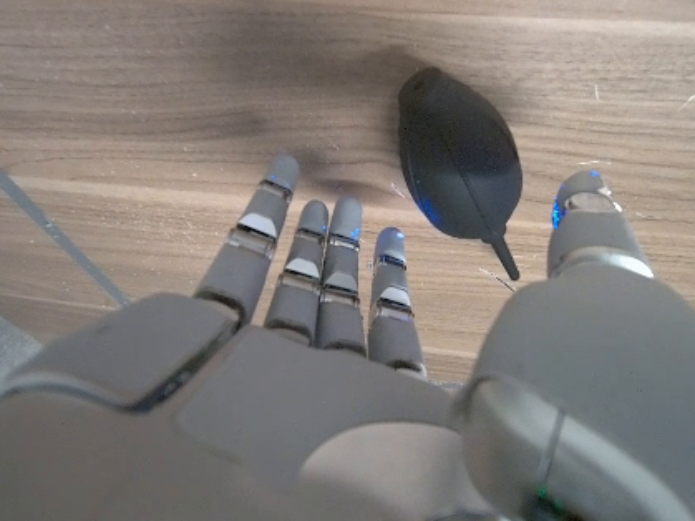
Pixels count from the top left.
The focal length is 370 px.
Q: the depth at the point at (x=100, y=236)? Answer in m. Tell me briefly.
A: In this image, the depth of the point at (x=100, y=236) is roughly 0.326 m.
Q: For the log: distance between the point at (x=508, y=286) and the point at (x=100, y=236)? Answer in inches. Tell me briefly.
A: Straight-line distance, the point at (x=508, y=286) to the point at (x=100, y=236): 13.0 in.
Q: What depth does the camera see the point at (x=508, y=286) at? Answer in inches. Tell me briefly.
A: From where the picture was taken, the point at (x=508, y=286) is about 10.4 in away.
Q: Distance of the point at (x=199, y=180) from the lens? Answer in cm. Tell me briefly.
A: The point at (x=199, y=180) has a depth from the camera of 25.2 cm.
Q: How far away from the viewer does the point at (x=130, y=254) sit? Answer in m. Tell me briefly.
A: Along the camera's viewing axis, the point at (x=130, y=254) is 0.339 m out.
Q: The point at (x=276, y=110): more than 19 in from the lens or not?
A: No
